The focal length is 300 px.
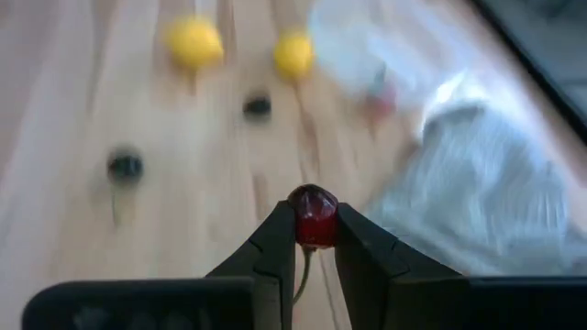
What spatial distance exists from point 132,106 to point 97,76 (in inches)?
1.96

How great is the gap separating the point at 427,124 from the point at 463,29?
26.3 cm

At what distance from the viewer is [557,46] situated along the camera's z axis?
2.386 meters

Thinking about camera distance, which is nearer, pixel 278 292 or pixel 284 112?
pixel 278 292

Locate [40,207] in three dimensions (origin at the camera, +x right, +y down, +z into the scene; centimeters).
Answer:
(-17.5, 3.0, 20.6)

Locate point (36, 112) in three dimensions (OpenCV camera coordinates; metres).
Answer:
(-0.210, -0.043, 0.243)

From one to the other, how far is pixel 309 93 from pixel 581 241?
0.262m

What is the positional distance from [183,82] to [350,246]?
10.32 inches

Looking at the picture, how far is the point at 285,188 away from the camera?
25.1 centimetres

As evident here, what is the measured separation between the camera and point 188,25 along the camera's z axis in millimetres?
278

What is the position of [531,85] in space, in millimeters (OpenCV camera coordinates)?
(332, -108, 409)

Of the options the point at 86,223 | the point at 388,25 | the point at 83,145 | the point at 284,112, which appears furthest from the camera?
the point at 388,25

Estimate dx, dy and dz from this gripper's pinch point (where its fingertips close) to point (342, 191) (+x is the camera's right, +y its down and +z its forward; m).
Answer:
(0.034, 0.005, 0.151)

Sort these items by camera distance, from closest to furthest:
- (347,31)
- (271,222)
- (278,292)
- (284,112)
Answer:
1. (278,292)
2. (271,222)
3. (284,112)
4. (347,31)

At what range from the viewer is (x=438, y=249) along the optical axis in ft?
0.731

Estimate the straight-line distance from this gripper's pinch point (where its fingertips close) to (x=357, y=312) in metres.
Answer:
0.037

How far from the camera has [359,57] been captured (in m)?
0.360

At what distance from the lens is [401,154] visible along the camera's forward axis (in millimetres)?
296

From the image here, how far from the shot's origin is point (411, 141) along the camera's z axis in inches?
12.11

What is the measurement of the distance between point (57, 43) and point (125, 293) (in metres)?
0.351

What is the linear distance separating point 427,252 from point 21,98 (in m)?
0.351

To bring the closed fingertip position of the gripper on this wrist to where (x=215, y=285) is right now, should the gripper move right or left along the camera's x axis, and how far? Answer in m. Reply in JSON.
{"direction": "left", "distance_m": 0.020}

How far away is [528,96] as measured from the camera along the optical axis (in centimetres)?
39.4

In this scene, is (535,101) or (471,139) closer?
(471,139)

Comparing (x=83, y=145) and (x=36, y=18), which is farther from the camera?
(x=36, y=18)

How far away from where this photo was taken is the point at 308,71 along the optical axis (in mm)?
332

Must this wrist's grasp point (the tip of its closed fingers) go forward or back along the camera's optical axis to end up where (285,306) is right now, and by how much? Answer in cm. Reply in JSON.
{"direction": "back", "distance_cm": 3.8}
